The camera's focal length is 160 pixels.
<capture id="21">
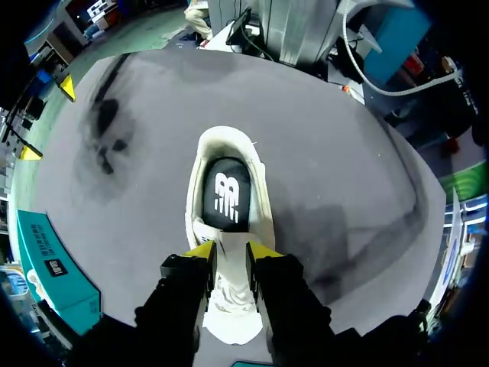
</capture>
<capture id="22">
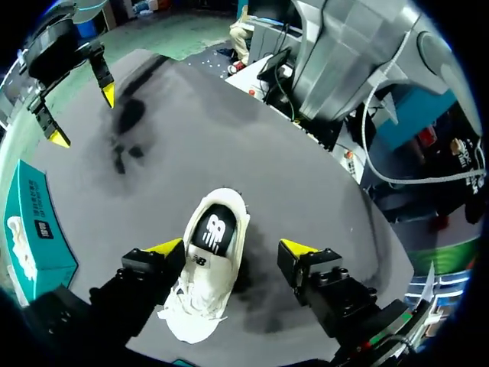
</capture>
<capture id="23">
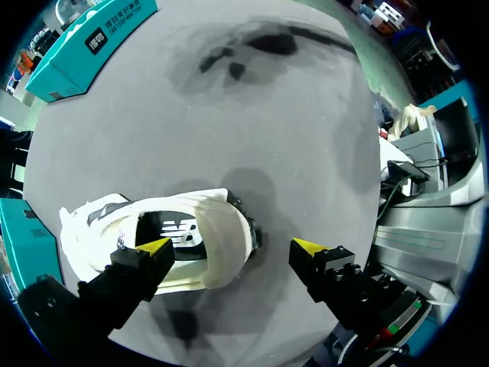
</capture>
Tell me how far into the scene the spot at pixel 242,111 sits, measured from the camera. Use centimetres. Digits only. 20.9
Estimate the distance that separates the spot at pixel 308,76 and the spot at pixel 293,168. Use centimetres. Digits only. 18.3
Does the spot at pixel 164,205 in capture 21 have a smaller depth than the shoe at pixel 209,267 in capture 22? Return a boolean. False
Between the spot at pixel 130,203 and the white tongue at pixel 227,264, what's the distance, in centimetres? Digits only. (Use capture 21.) 20.8
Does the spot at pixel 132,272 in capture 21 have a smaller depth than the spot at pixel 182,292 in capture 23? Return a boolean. False
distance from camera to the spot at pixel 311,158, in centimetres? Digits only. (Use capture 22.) 35.4
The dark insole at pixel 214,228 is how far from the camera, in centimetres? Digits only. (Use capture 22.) 23.8
